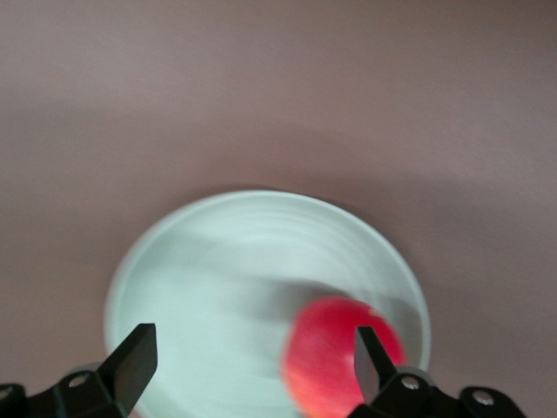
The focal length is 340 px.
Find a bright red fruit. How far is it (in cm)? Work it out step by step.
Pixel: (318, 360)
Opposite edges: (290, 394), (377, 314)
Apparent size = sqrt((377 - 290)^2 + (394 - 314)^2) = 118 px
True size: about 7.6 cm
Distance from the camera = focal length * true size / apparent size = 340 * 7.6 / 118 = 21.9 cm
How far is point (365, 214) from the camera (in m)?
0.242
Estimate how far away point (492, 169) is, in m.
0.230
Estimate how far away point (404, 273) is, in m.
0.229
